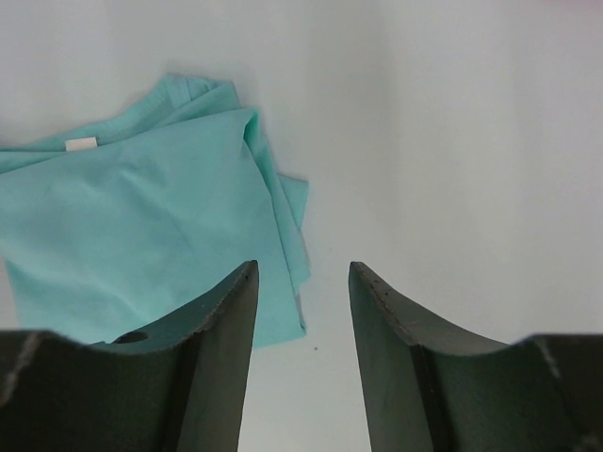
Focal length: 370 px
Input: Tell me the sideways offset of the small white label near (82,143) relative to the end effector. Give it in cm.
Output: Left 17.7 centimeters.
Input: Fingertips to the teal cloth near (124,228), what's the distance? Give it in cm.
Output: Roughly 18.6 centimeters.
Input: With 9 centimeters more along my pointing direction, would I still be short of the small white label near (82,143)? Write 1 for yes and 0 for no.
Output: 1
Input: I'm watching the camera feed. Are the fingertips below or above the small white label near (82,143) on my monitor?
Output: Below.
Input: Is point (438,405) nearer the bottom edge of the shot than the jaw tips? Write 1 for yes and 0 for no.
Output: 1.
